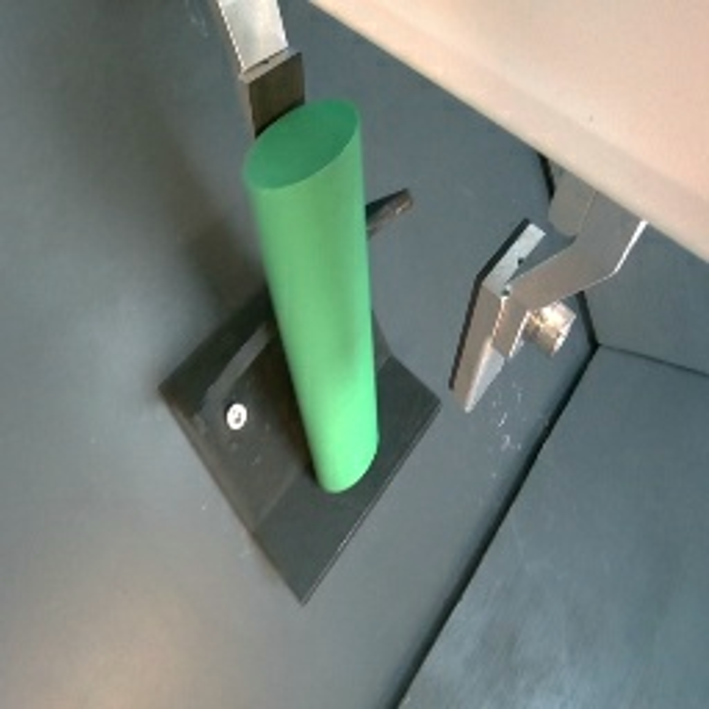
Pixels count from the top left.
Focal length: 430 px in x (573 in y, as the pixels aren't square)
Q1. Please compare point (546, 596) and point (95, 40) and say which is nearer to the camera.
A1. point (95, 40)

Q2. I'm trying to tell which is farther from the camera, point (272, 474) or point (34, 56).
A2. point (272, 474)

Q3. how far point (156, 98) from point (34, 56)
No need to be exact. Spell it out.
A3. five centimetres

